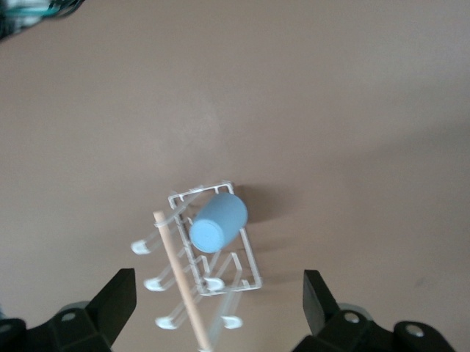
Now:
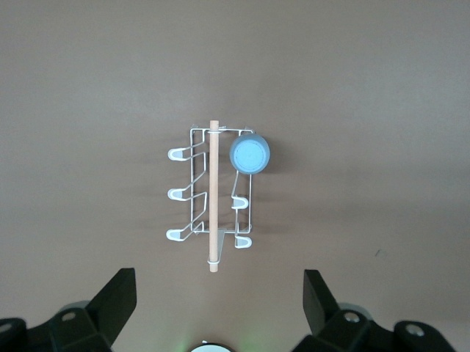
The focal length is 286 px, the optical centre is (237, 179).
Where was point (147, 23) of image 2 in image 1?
[100, 107]
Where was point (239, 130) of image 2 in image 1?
[216, 187]
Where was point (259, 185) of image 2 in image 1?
[256, 235]
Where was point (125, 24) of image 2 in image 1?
[83, 115]
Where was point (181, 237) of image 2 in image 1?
[174, 325]
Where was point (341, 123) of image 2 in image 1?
[326, 148]
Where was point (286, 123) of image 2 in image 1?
[263, 165]
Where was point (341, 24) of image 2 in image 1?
[290, 38]
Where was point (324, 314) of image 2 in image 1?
on the gripper
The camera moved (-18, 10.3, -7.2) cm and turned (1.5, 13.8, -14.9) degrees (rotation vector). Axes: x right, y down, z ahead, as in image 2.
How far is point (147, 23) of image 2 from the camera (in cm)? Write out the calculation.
Match in image 1: (100, 107)
Lens distortion: small
With the camera's turn undone = (100, 107) rotated by (-1.5, -13.8, 14.9) degrees = (32, 57)
Shift in x = 32 − 147 = -115 px
Pixels from centre = 32 − 237 = -205 px
Depth = (focal length × move right − pixels from centre × move ahead) ÷ shift = (286 × (-18) − (-205) × (-7.2)) ÷ (-115) = (-5148 − 1476) ÷ (-115) = -6624 ÷ (-115) = 57.6 cm
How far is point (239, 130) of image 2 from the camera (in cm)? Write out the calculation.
Match in image 1: (216, 187)
Lens distortion: small
With the camera's turn undone = (216, 187) rotated by (-1.5, -13.8, 14.9) degrees = (142, 180)
Shift in x = 142 − 239 = -97 px
Pixels from centre = 142 − 237 = -95 px
Depth = (focal length × move right − pixels from centre × move ahead) ÷ shift = (286 × (-18) − (-95) × (-7.2)) ÷ (-97) = (-5148 − 684) ÷ (-97) = -5832 ÷ (-97) = 60.1 cm
